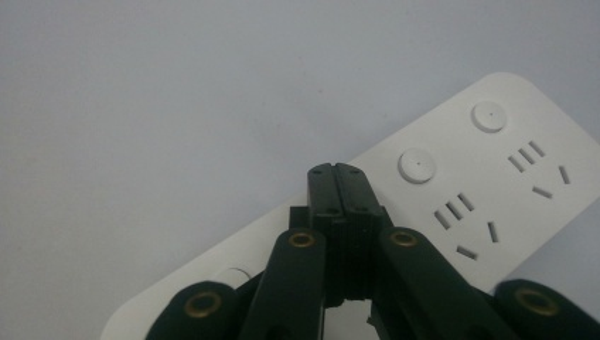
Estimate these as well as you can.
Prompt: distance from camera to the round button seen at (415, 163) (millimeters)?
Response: 120

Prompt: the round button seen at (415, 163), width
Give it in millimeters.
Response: 15

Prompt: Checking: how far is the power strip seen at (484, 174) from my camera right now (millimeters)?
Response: 122

